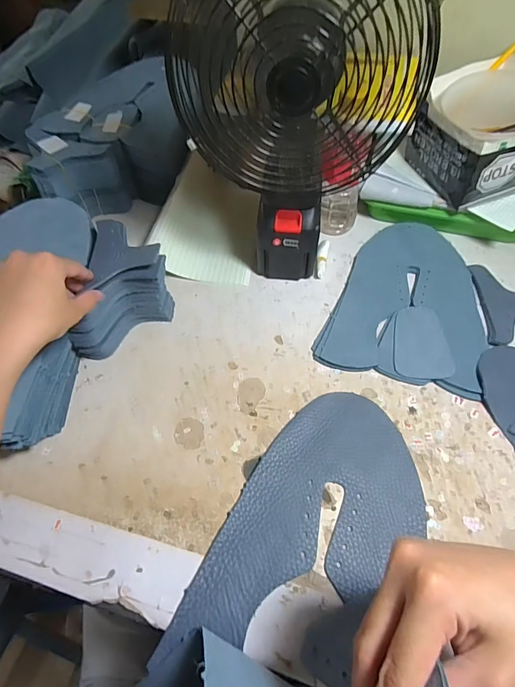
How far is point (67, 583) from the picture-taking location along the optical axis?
0.335 metres

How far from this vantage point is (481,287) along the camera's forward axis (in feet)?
1.646

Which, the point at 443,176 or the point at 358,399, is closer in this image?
the point at 358,399

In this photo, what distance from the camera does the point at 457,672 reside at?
182mm

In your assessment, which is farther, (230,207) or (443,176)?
(230,207)

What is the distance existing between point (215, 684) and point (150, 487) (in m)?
0.169

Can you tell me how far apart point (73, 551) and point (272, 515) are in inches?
7.10

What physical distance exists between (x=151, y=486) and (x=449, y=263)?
0.458 m

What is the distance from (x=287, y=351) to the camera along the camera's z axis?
0.460 m

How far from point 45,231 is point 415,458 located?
0.497 metres

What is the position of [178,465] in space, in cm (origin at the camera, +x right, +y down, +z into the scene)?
(-7.9, 12.2, 39.0)

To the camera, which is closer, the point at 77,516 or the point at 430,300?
the point at 77,516

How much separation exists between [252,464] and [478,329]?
31.0cm

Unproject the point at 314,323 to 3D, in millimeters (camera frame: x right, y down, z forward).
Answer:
(71, -25, 482)

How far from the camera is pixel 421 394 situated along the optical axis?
0.431 m

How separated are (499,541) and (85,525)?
0.374m

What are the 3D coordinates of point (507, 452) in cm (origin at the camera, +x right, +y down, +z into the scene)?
(25.0, 10.9, 39.1)

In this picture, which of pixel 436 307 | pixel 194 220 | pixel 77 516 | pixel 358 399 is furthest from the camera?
pixel 194 220

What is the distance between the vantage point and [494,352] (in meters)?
0.448

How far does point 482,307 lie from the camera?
485 millimetres

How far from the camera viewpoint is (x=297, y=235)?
0.452 metres

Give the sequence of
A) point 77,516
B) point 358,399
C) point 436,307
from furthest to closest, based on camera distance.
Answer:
1. point 436,307
2. point 358,399
3. point 77,516

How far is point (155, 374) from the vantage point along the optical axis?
448 millimetres
